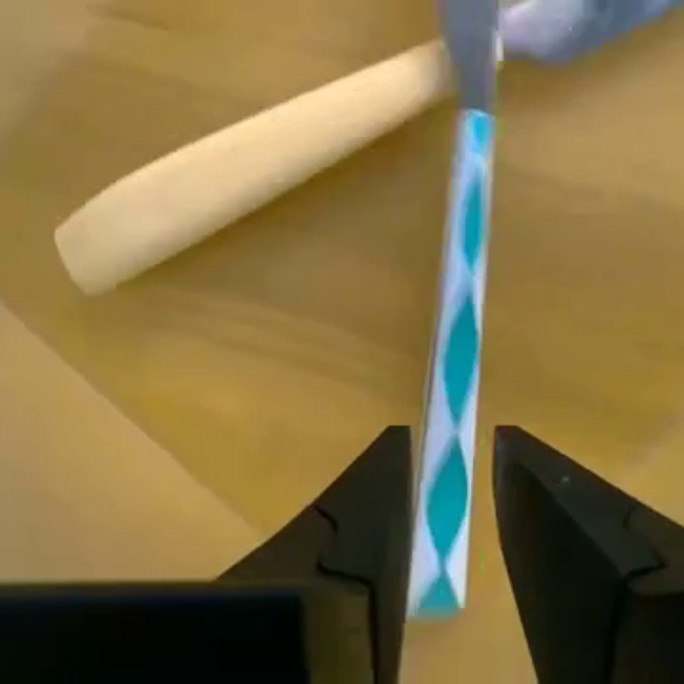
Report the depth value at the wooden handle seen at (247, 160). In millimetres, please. approximately 132 mm
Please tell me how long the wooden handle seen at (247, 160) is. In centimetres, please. approximately 9.6 cm
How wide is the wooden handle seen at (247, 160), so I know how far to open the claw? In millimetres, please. approximately 18 mm
